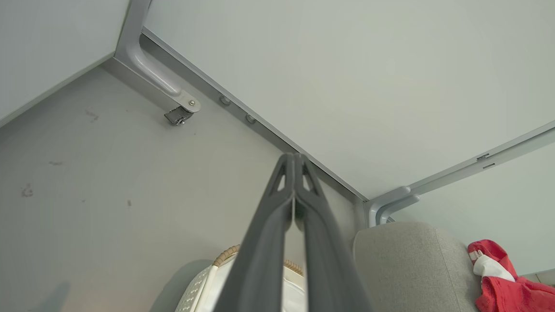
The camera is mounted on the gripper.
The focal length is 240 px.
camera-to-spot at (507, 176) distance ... 722 mm
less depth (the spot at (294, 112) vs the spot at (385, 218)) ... the spot at (294, 112)
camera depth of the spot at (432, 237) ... 543 mm
